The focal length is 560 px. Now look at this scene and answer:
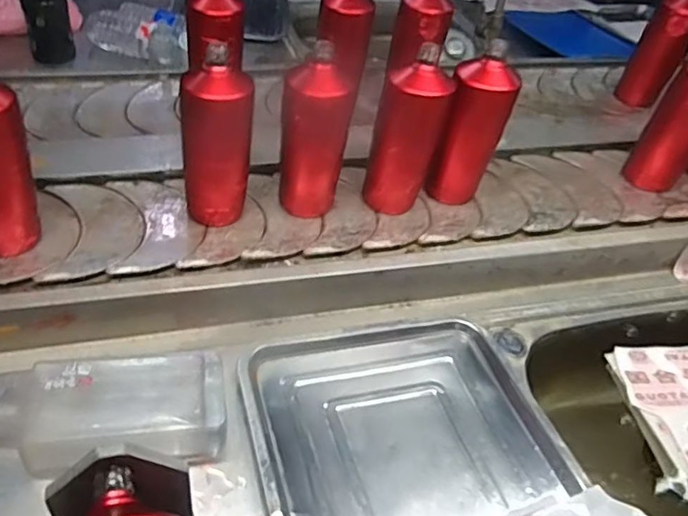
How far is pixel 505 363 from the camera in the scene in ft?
2.032

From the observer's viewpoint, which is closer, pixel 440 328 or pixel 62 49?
pixel 440 328

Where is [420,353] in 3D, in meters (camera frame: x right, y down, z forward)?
(0.081, 0.104, 0.627)

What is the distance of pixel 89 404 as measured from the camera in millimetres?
469

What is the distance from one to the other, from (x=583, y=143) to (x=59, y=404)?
869mm

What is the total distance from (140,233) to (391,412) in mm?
361

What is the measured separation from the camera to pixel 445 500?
0.507 meters

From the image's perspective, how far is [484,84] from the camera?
0.706 metres

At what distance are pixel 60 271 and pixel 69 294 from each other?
44 mm

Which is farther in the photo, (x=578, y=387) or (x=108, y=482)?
(x=578, y=387)

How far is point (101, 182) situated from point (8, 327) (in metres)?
0.244

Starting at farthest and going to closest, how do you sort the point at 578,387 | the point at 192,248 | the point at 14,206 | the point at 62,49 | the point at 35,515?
the point at 62,49 > the point at 578,387 > the point at 192,248 > the point at 14,206 > the point at 35,515

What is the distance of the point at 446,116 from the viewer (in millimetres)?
731

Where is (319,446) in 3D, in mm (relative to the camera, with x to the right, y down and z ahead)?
(-24, 174, 521)

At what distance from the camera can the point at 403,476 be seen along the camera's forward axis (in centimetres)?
51.8

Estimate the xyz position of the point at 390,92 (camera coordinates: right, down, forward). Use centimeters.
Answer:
(5.2, -19.5, 68.0)

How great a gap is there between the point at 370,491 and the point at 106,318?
1.063ft

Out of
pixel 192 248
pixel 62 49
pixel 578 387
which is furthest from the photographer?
pixel 62 49

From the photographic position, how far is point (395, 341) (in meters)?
0.632

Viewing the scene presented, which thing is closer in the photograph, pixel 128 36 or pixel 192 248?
pixel 192 248

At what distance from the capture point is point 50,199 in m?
0.676

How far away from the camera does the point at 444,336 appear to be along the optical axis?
63.9 centimetres

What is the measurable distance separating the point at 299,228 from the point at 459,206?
0.765 ft
